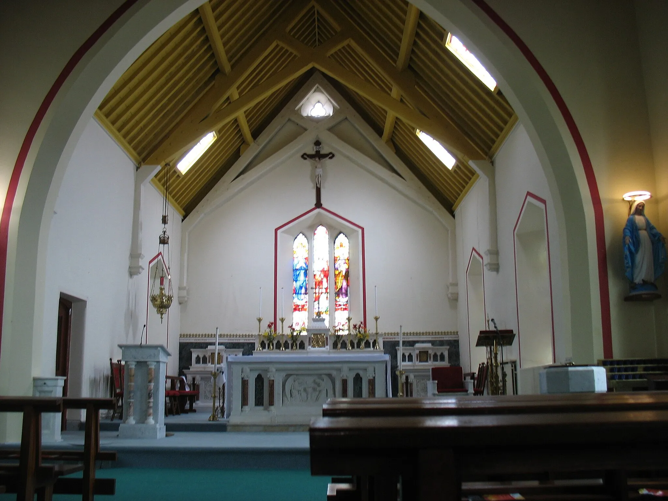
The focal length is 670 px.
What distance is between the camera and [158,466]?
538cm

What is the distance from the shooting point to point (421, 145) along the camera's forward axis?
10.6 meters

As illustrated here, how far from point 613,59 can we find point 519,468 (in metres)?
5.71

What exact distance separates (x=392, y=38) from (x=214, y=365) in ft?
16.4

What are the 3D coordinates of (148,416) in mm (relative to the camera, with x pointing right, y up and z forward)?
(-1767, -1581, 6363)

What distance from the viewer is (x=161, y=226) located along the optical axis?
10.4 meters

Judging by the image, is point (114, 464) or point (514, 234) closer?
point (114, 464)

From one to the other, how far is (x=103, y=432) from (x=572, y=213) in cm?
515

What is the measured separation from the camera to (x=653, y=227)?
536cm

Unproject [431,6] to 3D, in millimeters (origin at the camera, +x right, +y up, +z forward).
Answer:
(916, 2289, 6262)

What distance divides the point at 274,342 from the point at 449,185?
3.82 metres

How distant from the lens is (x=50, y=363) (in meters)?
6.92

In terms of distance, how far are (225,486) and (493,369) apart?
4660mm

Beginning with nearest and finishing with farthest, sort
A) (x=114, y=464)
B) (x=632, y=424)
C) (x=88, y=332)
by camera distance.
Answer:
(x=632, y=424)
(x=114, y=464)
(x=88, y=332)

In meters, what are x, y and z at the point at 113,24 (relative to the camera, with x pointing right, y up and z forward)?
(-2.04, 2.09, 6.18)

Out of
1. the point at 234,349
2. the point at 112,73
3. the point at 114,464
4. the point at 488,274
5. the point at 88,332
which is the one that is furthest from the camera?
the point at 234,349

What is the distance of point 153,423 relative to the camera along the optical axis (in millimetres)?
6355

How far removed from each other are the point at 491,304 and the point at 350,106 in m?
4.64

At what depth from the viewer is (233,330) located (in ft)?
37.4

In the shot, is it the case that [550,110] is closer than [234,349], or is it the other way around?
[550,110]

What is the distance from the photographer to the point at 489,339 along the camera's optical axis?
293 inches

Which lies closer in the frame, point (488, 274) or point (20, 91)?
point (20, 91)

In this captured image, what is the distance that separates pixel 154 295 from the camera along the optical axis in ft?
31.7
